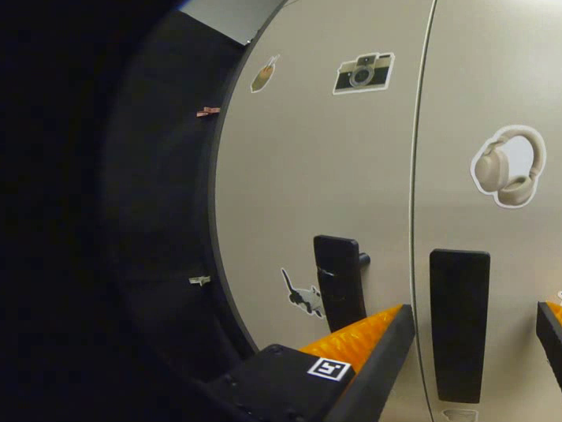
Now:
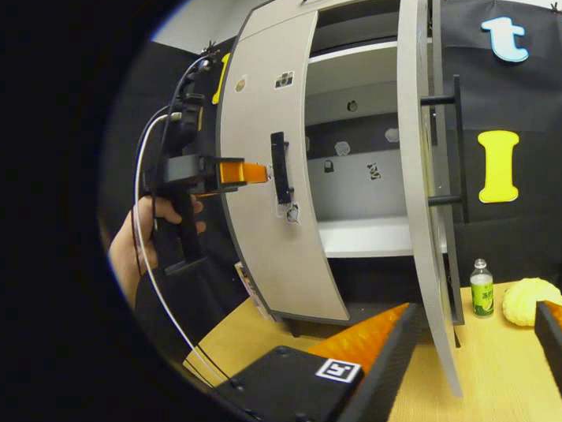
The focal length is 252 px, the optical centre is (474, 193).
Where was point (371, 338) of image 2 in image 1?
on the gripper
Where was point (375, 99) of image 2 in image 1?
hidden
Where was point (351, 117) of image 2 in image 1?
hidden
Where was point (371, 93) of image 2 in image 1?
hidden
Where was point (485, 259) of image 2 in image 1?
out of view
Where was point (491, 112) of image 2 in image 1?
out of view
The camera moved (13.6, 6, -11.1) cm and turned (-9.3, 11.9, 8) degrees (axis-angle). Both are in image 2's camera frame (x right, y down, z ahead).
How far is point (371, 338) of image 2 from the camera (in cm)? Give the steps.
Same point in image 1: it moves with the camera, so can't triangulate
Depth ≈ 8.9 cm
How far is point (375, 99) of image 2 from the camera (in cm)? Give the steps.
Same point in image 1: hidden, so can't triangulate
Depth ≈ 31.7 cm
